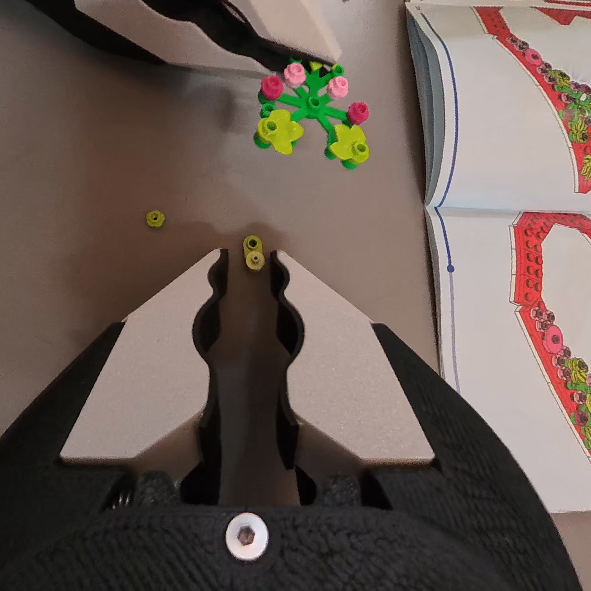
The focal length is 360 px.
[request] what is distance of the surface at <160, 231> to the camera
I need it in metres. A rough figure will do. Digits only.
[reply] 0.15
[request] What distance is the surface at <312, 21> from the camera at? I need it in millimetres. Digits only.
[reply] 115
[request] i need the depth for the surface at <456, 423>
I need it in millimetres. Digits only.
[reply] 75
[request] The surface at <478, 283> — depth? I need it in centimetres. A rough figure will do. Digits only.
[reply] 17
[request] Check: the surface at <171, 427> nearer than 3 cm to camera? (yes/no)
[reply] No
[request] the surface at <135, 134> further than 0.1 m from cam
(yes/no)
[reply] Yes
